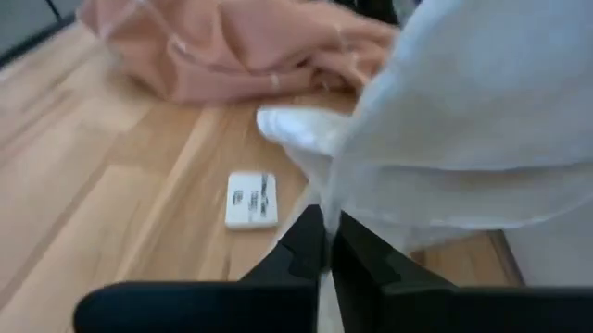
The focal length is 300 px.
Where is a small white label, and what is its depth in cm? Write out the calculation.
Pixel: (252, 200)
Opposite edges: (226, 200), (276, 200)
Span in pixels = 276 − 226 = 50 px
True span ≈ 3.5 cm
Depth = focal length × true span ÷ span in pixels = 300 × 3.5 ÷ 50 = 21.0 cm
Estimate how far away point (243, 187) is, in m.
0.22
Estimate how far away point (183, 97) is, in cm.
26.7
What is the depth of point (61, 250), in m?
0.17
